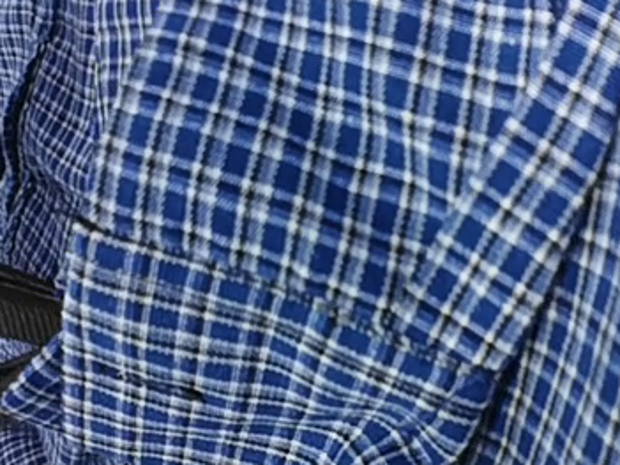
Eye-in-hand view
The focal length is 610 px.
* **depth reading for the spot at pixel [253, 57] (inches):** 3.6
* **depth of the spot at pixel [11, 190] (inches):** 7.7
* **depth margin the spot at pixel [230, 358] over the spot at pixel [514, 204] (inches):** 1.1
